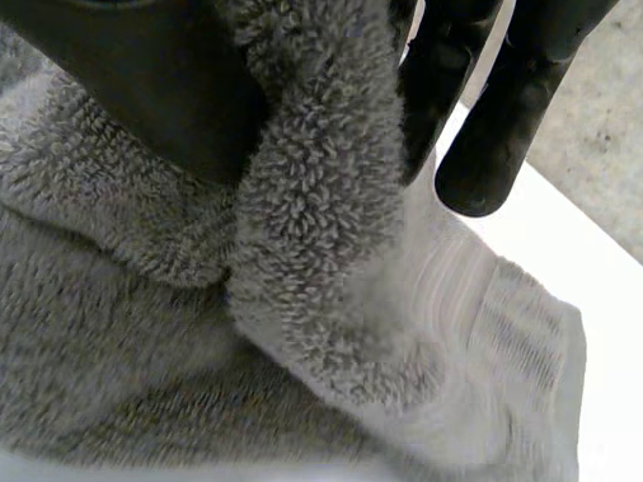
Which is the more distant of the point at x=496, y=228 and the point at x=575, y=171? Tell me briefly. the point at x=575, y=171
Kindly provide the distance between the point at x=575, y=171 and the point at x=628, y=163. Tell me briefly. approx 5.4 cm
What is the direct line distance between the point at x=587, y=68 and the point at x=592, y=215? Tell me briefly. About 16.6 cm, straight-line.
